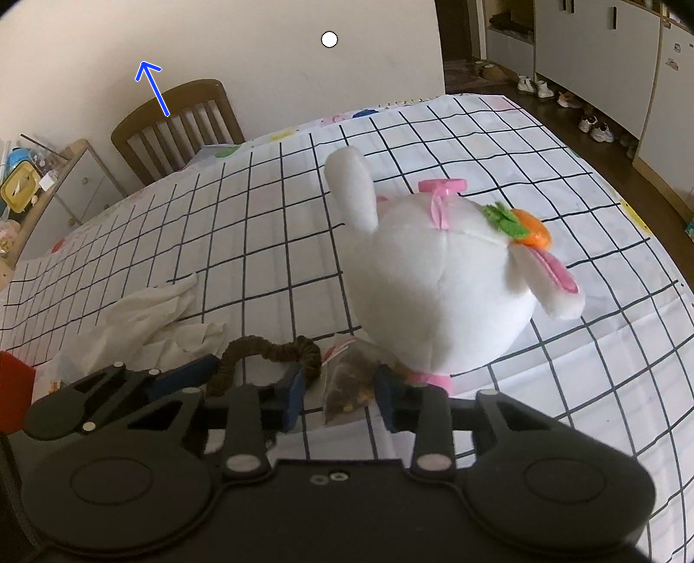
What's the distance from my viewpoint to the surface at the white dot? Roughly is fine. Around 0.78 meters.
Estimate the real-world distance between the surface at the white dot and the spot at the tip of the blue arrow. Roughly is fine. ~0.60 meters
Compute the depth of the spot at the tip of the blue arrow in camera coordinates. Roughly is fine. The spot at the tip of the blue arrow sits about 0.67 meters away.
